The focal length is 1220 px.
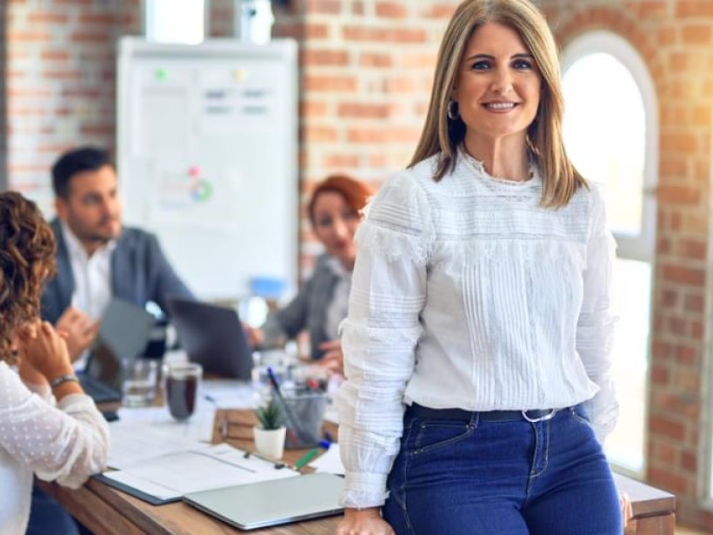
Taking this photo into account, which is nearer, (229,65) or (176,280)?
(176,280)

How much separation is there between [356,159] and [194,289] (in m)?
0.84

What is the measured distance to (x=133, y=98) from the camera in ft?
15.6

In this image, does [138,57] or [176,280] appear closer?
[176,280]

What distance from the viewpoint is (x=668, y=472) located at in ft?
14.4

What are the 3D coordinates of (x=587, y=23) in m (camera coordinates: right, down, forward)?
(0.87, -0.92, 4.66)

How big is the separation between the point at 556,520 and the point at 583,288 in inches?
13.9

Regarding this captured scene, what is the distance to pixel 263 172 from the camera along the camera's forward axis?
4759mm

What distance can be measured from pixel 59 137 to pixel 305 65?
6.89 feet

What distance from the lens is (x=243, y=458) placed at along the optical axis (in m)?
2.36

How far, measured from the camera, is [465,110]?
1760 millimetres

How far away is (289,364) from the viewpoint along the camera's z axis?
295cm

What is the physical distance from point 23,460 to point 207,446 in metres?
0.41

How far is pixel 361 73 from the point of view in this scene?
461 centimetres

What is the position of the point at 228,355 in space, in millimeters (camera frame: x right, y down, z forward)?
(-331, 227, 3151)

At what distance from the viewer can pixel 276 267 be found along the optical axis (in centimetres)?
485

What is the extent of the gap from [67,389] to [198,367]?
0.46 metres

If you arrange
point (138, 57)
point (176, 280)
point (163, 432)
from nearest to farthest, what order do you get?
point (163, 432)
point (176, 280)
point (138, 57)

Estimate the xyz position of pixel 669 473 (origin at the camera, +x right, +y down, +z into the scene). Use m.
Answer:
(1.10, 0.73, 4.38)

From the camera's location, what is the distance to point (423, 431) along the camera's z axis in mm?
1690

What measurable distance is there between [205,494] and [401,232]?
0.66 meters

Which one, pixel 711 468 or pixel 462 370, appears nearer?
pixel 462 370

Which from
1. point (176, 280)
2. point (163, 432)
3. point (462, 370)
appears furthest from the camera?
point (176, 280)
